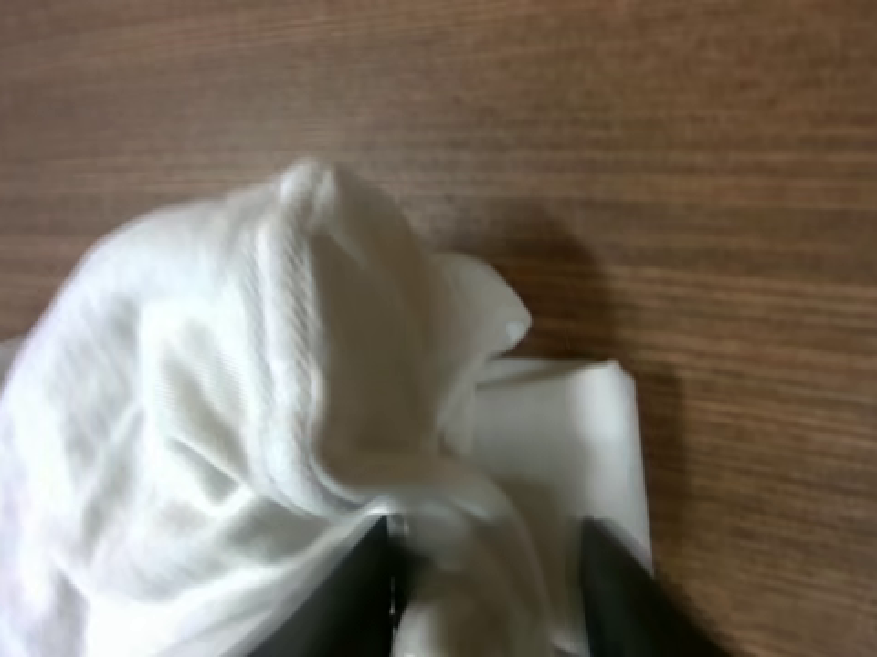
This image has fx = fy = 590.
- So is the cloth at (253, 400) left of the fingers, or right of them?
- Left.
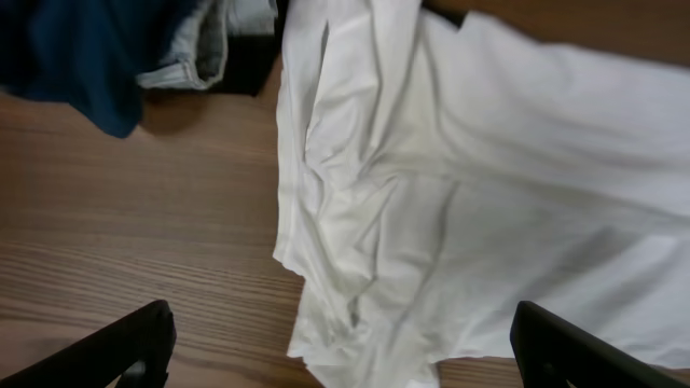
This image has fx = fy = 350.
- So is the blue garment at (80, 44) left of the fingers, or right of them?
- Left.
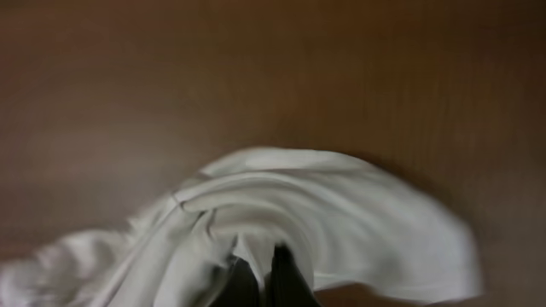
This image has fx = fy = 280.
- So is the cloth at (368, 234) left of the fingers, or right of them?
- Right.
